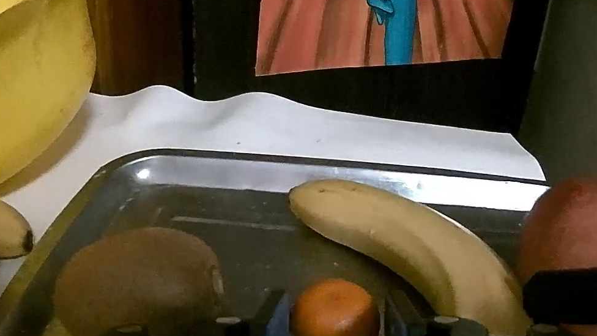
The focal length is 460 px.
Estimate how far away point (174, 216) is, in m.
0.232
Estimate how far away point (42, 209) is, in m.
0.225
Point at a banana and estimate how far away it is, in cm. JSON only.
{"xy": [448, 264], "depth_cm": 17.1}
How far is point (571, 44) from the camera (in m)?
1.157
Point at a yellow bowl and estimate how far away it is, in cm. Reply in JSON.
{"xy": [16, 76], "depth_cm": 17.9}
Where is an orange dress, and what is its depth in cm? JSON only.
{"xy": [318, 21], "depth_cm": 67.6}
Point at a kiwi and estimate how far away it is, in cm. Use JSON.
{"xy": [155, 278], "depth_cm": 14.1}
